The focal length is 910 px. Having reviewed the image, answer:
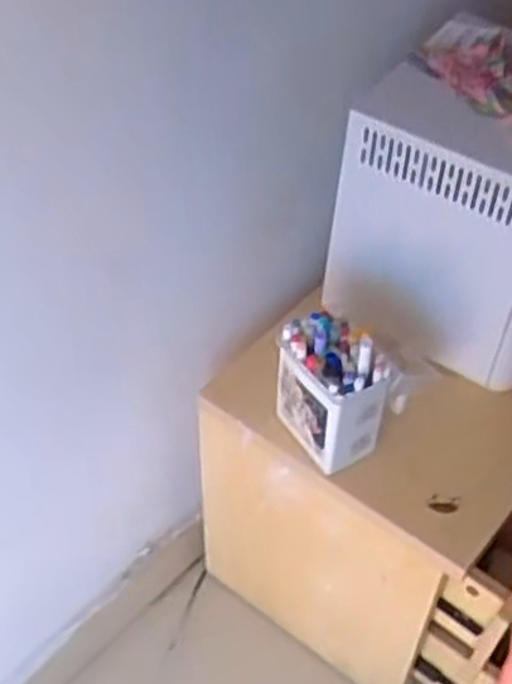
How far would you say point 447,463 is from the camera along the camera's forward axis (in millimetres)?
939

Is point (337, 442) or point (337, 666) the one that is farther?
point (337, 666)

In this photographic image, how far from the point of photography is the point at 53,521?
1.005 metres

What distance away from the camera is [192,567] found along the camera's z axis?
1278 mm

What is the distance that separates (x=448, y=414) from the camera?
973 mm

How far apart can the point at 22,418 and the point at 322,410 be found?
291mm

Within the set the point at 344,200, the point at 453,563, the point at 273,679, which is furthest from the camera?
the point at 273,679

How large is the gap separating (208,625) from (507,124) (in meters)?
0.746

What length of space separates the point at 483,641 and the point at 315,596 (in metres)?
0.242

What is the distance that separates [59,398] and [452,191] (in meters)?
0.439

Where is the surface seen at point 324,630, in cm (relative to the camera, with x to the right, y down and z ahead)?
(9.0, 37.6, 115.1)

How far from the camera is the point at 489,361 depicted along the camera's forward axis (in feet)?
3.175

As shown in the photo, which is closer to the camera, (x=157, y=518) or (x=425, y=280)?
(x=425, y=280)

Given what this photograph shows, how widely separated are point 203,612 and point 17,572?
325 mm

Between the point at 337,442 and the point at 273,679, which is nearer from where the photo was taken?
the point at 337,442

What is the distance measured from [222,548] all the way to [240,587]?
0.244 ft

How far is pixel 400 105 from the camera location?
88.8 cm

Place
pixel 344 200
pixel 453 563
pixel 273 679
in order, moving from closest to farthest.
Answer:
pixel 453 563 → pixel 344 200 → pixel 273 679

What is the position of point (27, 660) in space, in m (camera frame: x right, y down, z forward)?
(-0.278, 0.388, 1.081)

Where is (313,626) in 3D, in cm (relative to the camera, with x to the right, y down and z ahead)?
(7.6, 37.6, 116.6)

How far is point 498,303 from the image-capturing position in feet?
3.024

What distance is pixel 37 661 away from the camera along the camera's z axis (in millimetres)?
1099

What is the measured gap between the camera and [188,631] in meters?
1.196
